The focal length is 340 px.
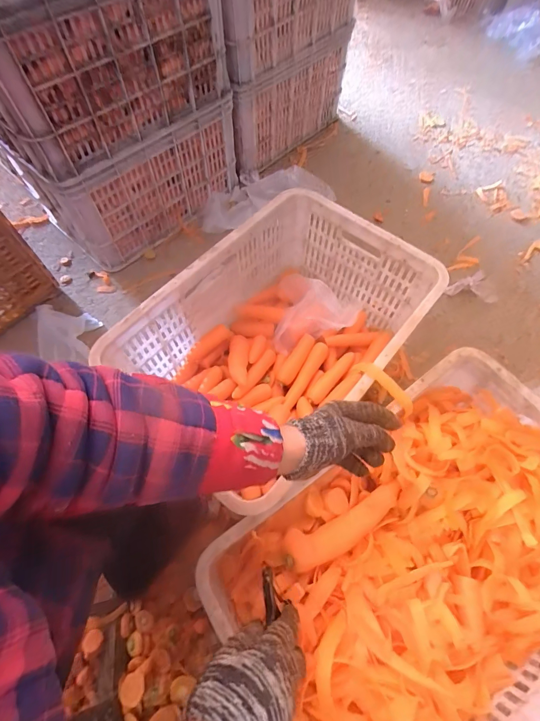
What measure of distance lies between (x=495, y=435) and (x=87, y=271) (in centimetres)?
102.6

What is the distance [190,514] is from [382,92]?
1.67m

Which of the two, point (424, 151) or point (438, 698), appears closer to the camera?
point (438, 698)

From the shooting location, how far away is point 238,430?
1.022ft

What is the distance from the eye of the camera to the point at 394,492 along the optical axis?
1.641ft

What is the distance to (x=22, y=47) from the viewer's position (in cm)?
53.7

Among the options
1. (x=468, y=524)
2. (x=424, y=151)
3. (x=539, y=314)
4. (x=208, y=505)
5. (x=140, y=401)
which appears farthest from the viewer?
(x=424, y=151)

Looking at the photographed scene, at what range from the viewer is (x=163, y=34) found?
67.2 cm

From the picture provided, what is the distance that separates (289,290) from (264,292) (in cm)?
6.0

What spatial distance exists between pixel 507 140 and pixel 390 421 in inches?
54.20

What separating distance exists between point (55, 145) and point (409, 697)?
38.65 inches

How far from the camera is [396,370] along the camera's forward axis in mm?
824

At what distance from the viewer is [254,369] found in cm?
73.8

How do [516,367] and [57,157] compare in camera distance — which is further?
[516,367]

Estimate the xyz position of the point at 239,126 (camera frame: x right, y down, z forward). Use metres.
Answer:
(-0.088, -0.667, 0.982)

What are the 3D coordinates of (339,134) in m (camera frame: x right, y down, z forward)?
(0.253, -0.817, 1.244)

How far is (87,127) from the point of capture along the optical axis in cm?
68.1

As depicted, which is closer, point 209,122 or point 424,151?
point 209,122

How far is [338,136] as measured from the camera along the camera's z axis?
48.89 inches

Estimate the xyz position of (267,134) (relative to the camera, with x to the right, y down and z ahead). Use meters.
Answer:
(-0.007, -0.705, 1.072)

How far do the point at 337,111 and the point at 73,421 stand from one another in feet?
4.78

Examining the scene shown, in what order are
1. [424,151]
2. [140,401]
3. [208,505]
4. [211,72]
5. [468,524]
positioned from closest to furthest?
1. [140,401]
2. [468,524]
3. [208,505]
4. [211,72]
5. [424,151]

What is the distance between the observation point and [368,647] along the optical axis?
1.237 ft
